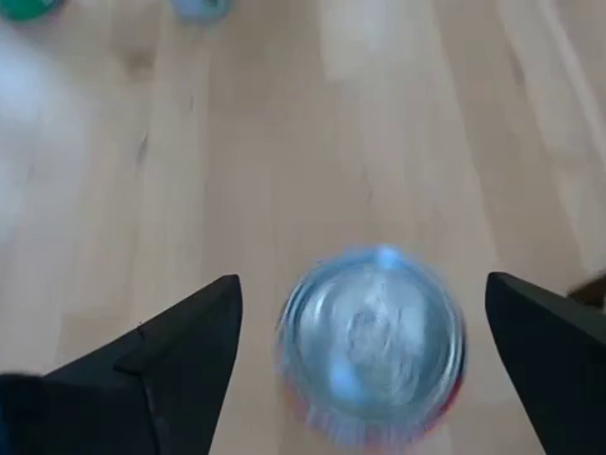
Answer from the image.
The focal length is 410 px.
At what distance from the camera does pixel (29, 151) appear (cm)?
about 33.4 centimeters
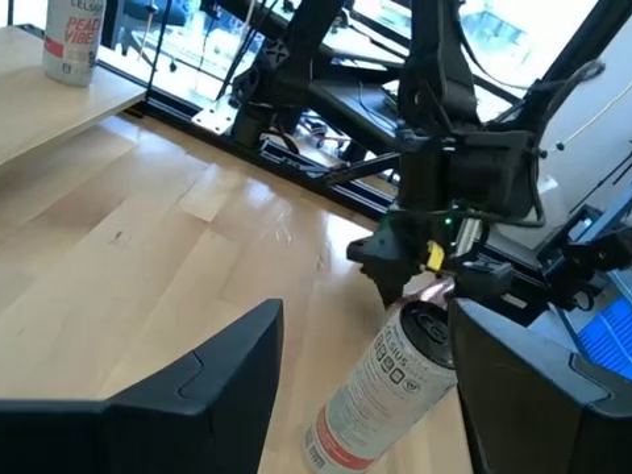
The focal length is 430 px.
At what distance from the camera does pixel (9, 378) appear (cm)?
about 29.1 centimeters
